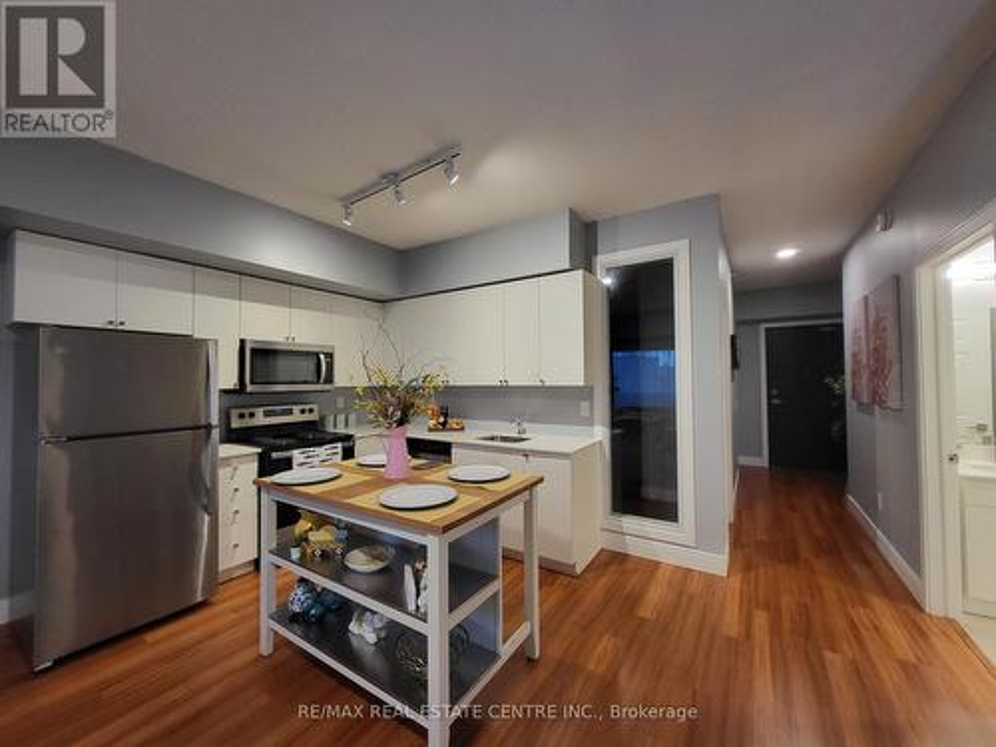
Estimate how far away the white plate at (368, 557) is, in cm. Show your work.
Endpoints: (343, 561), (393, 557)
True size: about 22.3 cm
Size in the image = sqrt((393 - 343)^2 + (561 - 557)^2) = 50 px
Focal length: about 410 px
Distance = focal length * true size / size in the image = 410 * 22.3 / 50 = 182.9 cm
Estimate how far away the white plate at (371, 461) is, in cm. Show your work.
Endpoints: (356, 461), (386, 460)
True size: about 16.2 cm
Size in the image = sqrt((386 - 356)^2 + (461 - 460)^2) = 30 px
Distance = focal length * true size / size in the image = 410 * 16.2 / 30 = 221.4 cm
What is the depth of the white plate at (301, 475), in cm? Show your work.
Endpoints: (270, 477), (342, 474)
True size: about 33.6 cm
Size in the image = sqrt((342 - 270)^2 + (477 - 474)^2) = 72 px
Distance = focal length * true size / size in the image = 410 * 33.6 / 72 = 191.3 cm
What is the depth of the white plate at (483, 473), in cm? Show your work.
Endpoints: (447, 473), (510, 473)
True size: about 30.0 cm
Size in the image = 510 - 447 = 63 px
Distance = focal length * true size / size in the image = 410 * 30.0 / 63 = 195.2 cm
